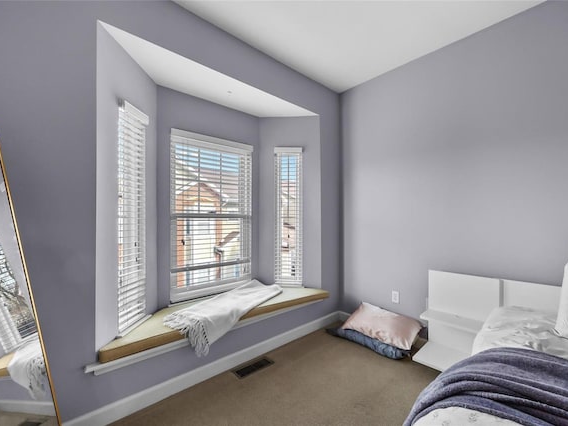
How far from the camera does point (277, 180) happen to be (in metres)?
3.11

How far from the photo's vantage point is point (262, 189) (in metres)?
3.14

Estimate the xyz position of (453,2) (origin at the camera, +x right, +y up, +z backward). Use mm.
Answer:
(1247, 1555, -1968)

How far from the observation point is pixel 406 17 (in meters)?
2.10

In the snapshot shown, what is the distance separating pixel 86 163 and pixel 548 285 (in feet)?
10.4

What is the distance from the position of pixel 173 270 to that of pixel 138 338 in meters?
0.78

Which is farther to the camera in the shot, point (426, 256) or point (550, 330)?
point (426, 256)

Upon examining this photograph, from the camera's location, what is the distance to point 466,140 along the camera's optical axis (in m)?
2.35

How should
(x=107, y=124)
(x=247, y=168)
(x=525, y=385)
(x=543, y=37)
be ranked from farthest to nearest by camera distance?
(x=247, y=168)
(x=543, y=37)
(x=107, y=124)
(x=525, y=385)

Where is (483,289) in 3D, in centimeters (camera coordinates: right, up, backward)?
(160, -62, -216)

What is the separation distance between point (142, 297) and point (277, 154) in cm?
204

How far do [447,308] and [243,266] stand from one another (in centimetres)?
203

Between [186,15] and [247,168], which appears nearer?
[186,15]

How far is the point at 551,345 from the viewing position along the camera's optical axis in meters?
1.31

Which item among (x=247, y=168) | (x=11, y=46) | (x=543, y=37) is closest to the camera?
(x=11, y=46)

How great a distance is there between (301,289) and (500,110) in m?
2.44

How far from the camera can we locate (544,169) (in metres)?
1.99

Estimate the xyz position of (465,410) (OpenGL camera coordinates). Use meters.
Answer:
(0.59, -0.65, -0.88)

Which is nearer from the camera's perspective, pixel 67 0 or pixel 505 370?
pixel 505 370

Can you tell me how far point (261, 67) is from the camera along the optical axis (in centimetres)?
247

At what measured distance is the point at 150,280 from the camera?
2.22 m

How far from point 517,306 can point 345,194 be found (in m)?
1.86

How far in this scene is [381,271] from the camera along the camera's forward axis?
2.91 m
